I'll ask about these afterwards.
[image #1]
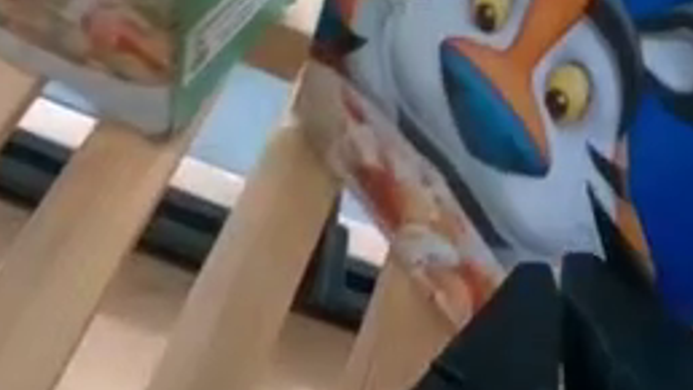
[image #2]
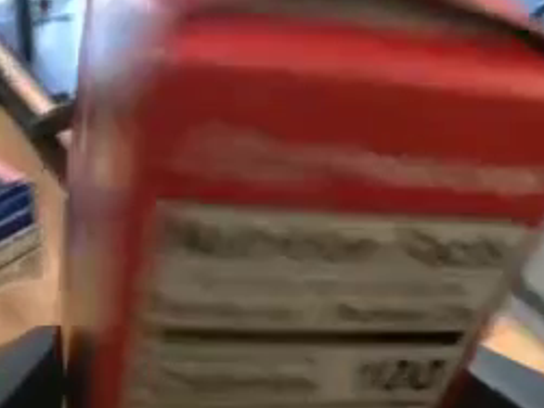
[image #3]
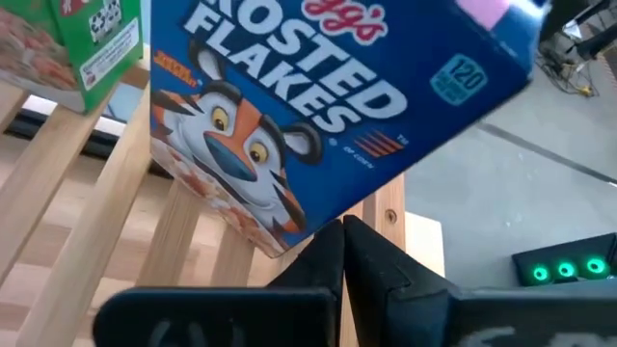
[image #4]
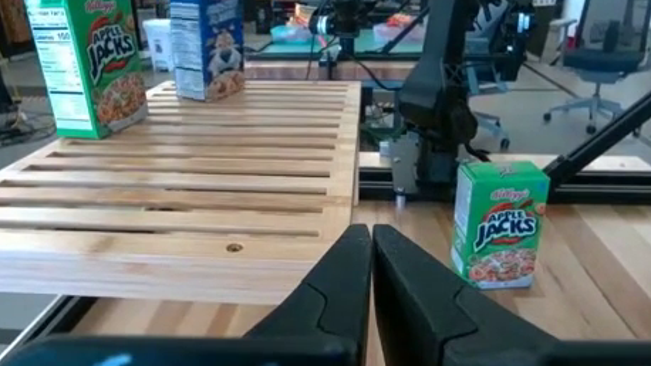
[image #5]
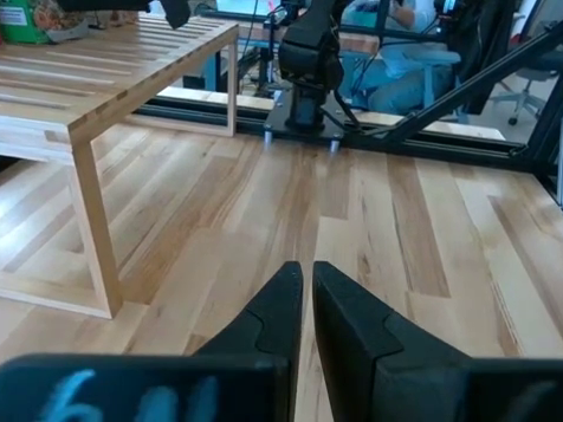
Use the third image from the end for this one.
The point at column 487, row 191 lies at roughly 186.8 centimeters from the camera.
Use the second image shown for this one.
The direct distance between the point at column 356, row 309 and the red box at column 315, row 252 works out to 0.9 centimeters.
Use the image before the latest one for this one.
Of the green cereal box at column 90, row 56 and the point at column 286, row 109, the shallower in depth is the green cereal box at column 90, row 56.
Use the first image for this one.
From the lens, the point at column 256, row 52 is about 16.6 centimeters away.
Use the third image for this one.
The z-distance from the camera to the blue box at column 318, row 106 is 6.5 centimeters.
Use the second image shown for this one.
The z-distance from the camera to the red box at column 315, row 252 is 6.5 centimeters.
